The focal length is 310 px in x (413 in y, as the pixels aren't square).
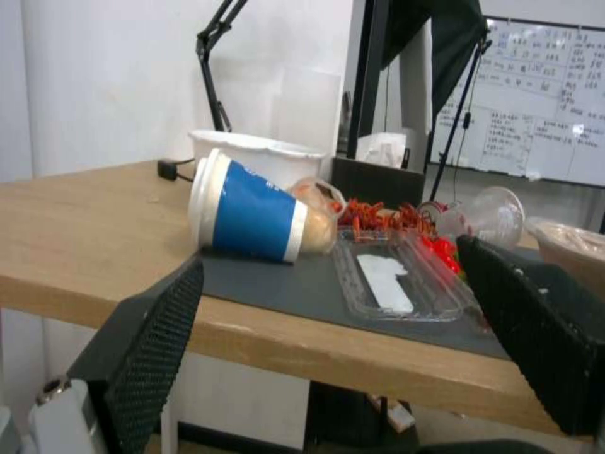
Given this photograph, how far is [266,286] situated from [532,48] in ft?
9.373

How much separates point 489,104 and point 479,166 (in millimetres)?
362

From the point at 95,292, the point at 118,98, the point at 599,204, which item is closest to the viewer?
the point at 95,292

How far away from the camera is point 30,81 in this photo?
0.873 m

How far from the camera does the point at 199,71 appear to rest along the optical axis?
829 millimetres

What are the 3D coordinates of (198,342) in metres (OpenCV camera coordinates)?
(-0.081, 0.064, 0.240)

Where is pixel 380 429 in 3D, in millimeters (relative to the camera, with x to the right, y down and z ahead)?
(291, 538, 1119)

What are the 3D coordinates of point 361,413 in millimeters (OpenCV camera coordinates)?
(229, 515, 1166)

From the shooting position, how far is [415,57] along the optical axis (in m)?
1.277

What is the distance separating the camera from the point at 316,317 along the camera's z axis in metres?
0.266

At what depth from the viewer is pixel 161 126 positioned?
0.870 meters

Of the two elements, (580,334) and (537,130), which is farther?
(537,130)

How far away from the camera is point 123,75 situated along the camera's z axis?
853 millimetres

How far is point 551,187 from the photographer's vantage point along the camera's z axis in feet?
8.913

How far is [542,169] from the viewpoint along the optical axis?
2.436 m

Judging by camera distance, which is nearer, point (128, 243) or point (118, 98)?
point (128, 243)

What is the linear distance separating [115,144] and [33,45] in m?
0.292

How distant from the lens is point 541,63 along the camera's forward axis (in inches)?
89.84

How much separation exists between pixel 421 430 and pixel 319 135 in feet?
3.350

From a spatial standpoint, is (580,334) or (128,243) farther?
(128,243)

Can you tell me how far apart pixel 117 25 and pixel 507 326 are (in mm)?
1029

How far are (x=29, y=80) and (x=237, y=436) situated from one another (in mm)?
1035

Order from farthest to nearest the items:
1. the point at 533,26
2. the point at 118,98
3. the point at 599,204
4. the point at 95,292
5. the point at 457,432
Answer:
the point at 599,204
the point at 533,26
the point at 457,432
the point at 118,98
the point at 95,292
